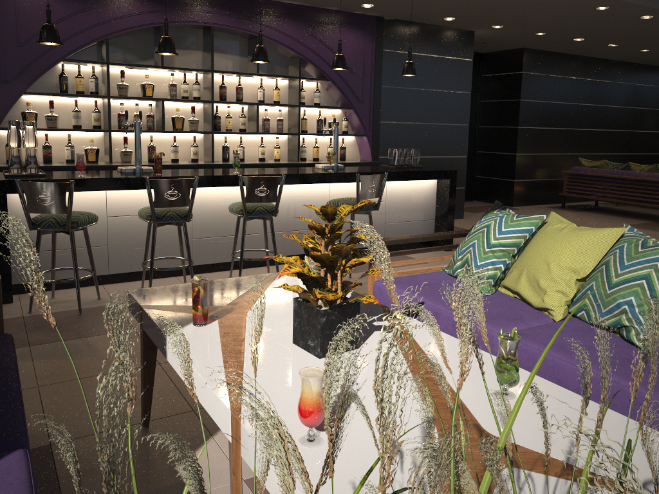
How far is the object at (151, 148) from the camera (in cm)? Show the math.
Edges: (151, 135), (151, 163)
Real size ≈ 30.3 cm
Apparent size = 163 − 135 = 28 px
Focal length ≈ 570 px
Distance from the camera = focal length × real size ÷ apparent size = 570 × 30.3 ÷ 28 = 616.8 cm
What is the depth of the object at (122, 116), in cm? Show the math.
Edges: (121, 102), (122, 129)
Real size ≈ 29.1 cm
Apparent size = √((122 − 121)² + (129 − 102)²) = 27 px
Distance from the camera = focal length × real size ÷ apparent size = 570 × 29.1 ÷ 27 = 614.3 cm
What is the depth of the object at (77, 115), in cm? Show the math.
Edges: (76, 98), (76, 129)
Real size ≈ 30.7 cm
Apparent size = 129 − 98 = 31 px
Distance from the camera = focal length × real size ÷ apparent size = 570 × 30.7 ÷ 31 = 564.5 cm
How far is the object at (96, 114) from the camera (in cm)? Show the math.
Edges: (96, 100), (97, 129)
Real size ≈ 30.2 cm
Apparent size = √((97 − 96)² + (129 − 100)²) = 29 px
Distance from the camera = focal length × real size ÷ apparent size = 570 × 30.2 ÷ 29 = 593.6 cm
